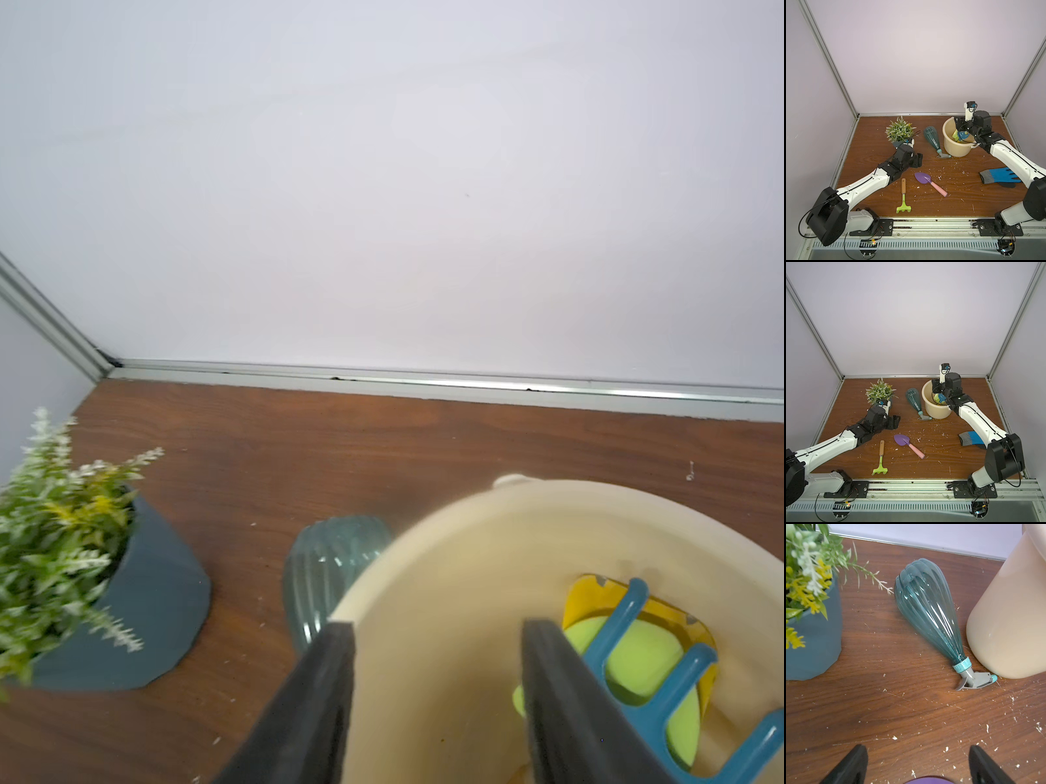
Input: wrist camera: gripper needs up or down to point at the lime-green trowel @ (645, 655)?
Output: down
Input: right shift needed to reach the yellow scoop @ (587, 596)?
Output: Yes.
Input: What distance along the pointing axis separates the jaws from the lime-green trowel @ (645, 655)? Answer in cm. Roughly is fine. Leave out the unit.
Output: 5
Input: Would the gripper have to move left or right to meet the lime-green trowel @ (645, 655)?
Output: right
